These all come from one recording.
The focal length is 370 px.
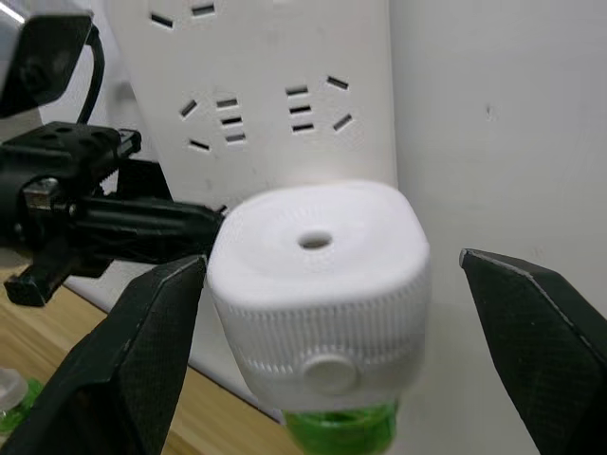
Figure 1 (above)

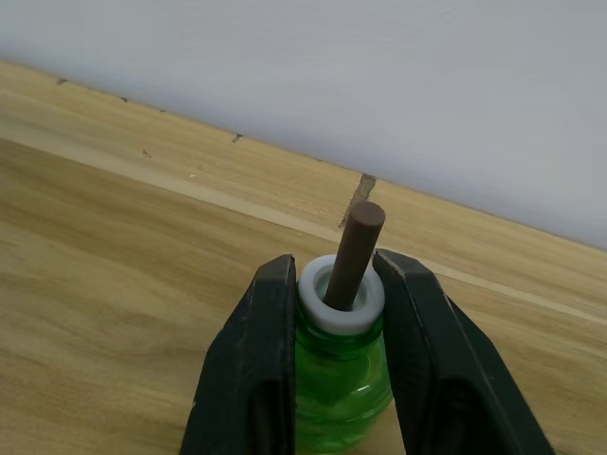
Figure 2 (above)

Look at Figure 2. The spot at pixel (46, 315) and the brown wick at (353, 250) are 10.8 cm apart.
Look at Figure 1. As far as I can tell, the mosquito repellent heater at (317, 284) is 8.0 cm from the camera.
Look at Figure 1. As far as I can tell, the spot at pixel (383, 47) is 11.4 cm from the camera.
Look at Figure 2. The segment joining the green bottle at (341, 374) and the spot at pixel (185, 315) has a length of 6.7 cm.
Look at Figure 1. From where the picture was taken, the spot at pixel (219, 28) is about 11.0 cm away.
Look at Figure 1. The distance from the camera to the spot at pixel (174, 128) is 12.7 cm.
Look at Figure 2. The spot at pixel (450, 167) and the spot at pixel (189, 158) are 16.0 cm apart.
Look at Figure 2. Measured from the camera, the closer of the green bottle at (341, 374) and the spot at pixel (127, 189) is the green bottle at (341, 374).
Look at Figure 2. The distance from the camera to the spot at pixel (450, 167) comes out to 23.6 cm.
